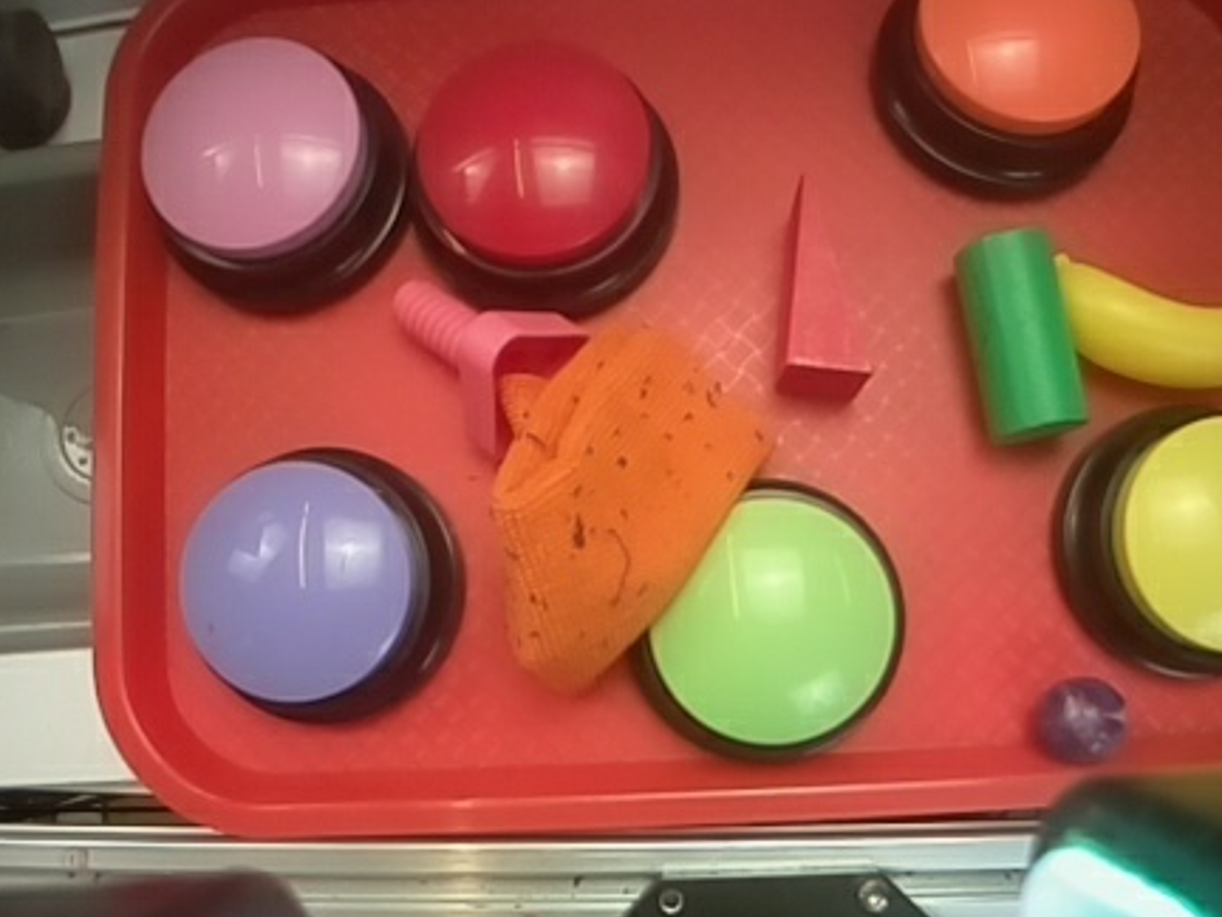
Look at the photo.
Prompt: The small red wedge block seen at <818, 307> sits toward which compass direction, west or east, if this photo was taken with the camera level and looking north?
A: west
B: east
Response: B: east

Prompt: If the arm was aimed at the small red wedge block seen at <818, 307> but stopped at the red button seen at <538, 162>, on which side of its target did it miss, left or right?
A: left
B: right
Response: A: left

